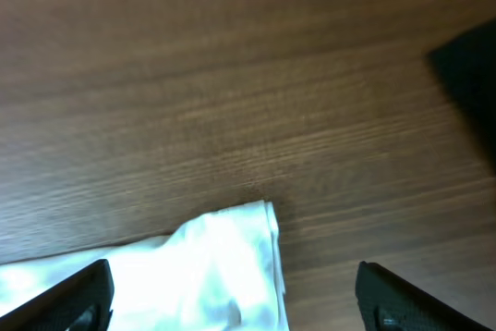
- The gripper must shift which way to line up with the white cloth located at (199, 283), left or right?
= left
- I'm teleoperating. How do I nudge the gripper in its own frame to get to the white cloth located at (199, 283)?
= 2.2 centimeters left, 5.3 centimeters down and 4.8 centimeters forward.
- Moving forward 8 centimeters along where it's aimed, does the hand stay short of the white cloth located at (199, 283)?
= Nope.
